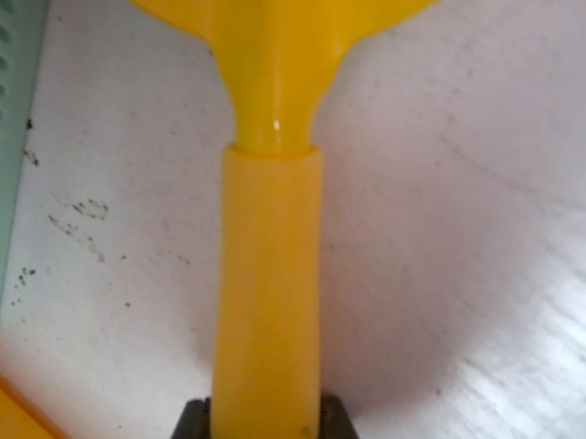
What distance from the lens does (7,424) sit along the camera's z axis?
0.154 meters

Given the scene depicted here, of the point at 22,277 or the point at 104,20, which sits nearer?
the point at 104,20

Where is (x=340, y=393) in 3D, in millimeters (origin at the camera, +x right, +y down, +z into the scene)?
(11, 41, 96)

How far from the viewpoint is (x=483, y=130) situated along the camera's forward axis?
0.211ft

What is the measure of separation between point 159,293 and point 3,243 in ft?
0.209

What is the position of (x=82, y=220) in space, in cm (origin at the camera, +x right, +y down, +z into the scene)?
(-6.2, 0.0, 10.6)

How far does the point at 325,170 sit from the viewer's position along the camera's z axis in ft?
0.250

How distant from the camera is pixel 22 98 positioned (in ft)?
0.314

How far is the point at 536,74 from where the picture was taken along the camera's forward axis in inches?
2.33

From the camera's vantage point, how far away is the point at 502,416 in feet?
0.271

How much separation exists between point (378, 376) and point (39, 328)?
0.402 ft

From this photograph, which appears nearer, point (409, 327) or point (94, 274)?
point (409, 327)

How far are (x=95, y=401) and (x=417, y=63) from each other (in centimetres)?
14.9

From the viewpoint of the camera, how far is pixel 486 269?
73 mm

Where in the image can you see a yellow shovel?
(269, 269)

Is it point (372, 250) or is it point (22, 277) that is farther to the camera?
point (22, 277)

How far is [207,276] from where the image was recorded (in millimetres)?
97

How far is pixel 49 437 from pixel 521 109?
200 mm
